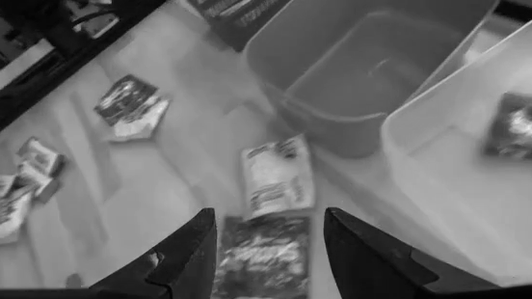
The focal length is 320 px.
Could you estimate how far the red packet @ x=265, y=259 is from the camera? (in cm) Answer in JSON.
{"estimate_cm": 26.3}
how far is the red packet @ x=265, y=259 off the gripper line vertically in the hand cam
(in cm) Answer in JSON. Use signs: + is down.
{"down_cm": 10.6}
